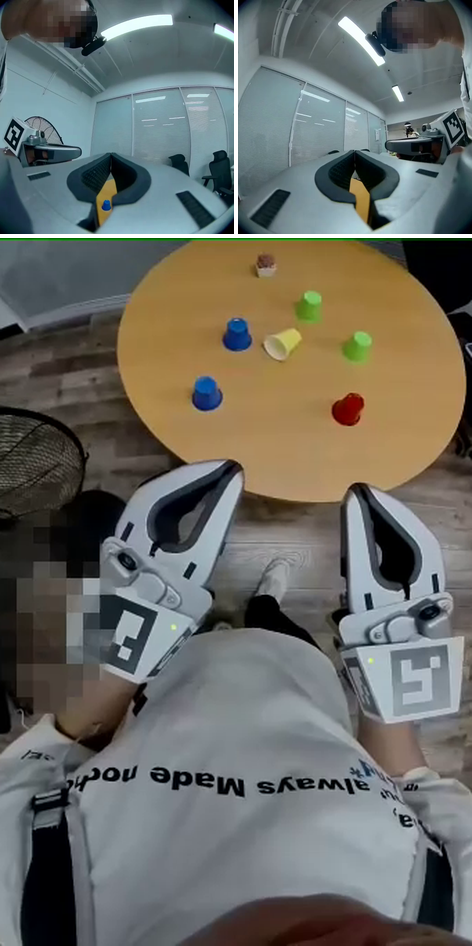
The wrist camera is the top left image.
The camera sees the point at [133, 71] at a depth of 178 cm.
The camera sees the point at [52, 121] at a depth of 105 cm.
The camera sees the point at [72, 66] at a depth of 114 cm.
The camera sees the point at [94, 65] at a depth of 187 cm.
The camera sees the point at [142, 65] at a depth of 172 cm.
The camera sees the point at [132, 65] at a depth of 187 cm.
